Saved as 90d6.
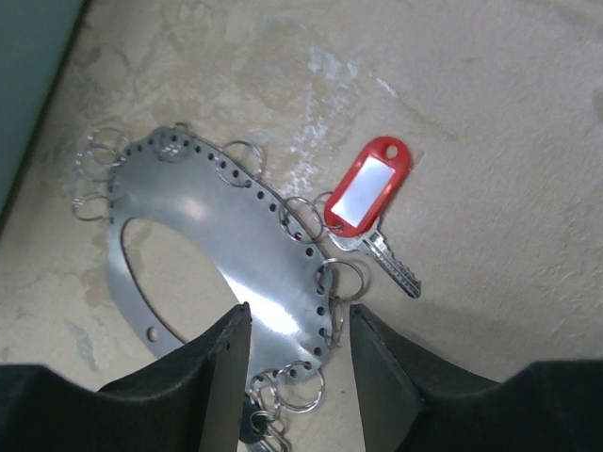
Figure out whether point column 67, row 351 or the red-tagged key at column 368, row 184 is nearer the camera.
red-tagged key at column 368, row 184
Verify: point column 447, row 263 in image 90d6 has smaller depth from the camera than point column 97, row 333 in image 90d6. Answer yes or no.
Yes.
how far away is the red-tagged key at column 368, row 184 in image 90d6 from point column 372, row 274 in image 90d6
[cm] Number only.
4.0
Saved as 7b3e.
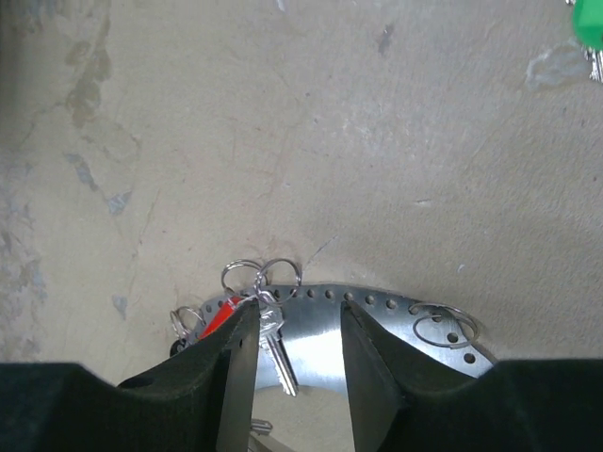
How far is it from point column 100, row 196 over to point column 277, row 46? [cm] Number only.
16.2
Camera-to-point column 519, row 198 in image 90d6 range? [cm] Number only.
15.7
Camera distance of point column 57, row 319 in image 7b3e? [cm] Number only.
32.8
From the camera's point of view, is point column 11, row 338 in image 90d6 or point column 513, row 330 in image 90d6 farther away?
point column 11, row 338 in image 90d6
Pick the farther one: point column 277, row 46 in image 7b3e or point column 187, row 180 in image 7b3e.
point column 187, row 180 in image 7b3e
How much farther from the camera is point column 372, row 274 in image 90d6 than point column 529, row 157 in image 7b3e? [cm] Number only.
4.5
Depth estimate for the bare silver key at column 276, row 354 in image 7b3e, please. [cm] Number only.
20.7
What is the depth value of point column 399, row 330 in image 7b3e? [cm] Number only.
17.2
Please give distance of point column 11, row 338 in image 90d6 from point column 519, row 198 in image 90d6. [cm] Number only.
34.8
